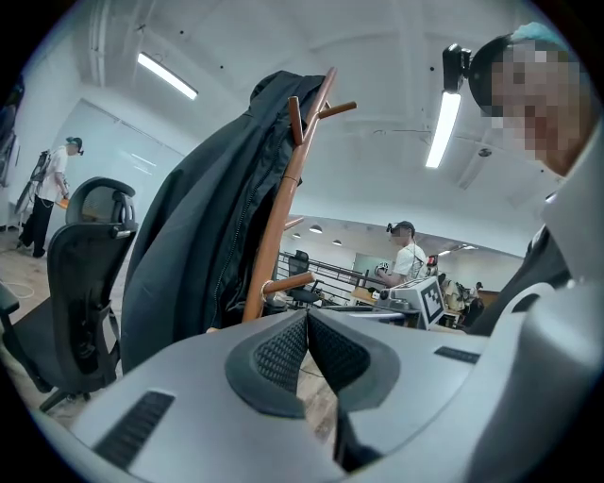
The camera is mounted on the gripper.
- From the camera's point of view, is point (356,148) more than 200 inches away? (yes/no)
- no
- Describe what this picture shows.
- A fisheye view from a gripper shows a bright indoor workspace with a dark garment hanging on a wooden stand, and several people wearing head-mounted gear.
- Say how much deeper point (284,135) sits than the coat at (188,236).
- 3.0 inches
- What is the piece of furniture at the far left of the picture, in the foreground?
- It is a black office chair with a headrest.
- I need to know which of point (171,270) and point (258,171) is farther from the camera.
- point (258,171)
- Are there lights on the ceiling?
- Yes, there are.
